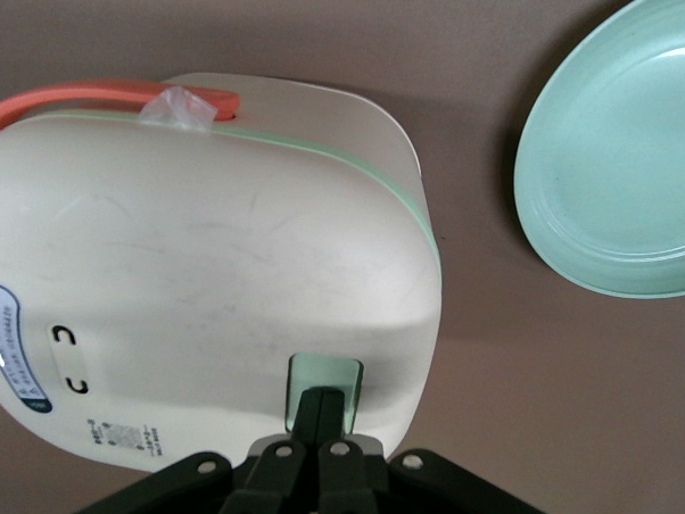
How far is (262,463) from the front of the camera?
0.10 meters

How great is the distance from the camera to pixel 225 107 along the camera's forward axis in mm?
153

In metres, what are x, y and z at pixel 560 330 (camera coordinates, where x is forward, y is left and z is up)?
(0.353, -0.179, -0.060)

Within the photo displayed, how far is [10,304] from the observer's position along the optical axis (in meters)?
0.15

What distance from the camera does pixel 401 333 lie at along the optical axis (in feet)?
0.48

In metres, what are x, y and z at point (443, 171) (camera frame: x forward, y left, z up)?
(0.297, -0.069, 0.059)

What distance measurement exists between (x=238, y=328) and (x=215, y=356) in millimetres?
16

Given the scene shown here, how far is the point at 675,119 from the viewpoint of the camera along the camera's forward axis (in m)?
0.26

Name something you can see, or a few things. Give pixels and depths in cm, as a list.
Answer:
- pale green button [323, 375]: 15.3 cm

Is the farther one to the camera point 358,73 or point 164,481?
point 358,73

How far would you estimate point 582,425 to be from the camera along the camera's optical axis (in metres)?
0.41

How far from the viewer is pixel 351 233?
13.4 centimetres

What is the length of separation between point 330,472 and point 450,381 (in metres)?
0.32

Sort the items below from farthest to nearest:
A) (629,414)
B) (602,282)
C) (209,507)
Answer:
1. (629,414)
2. (602,282)
3. (209,507)

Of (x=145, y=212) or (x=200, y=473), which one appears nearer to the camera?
(x=200, y=473)

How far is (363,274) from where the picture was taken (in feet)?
0.45

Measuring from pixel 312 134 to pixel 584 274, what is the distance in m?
0.24

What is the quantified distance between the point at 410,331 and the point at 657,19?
0.744ft
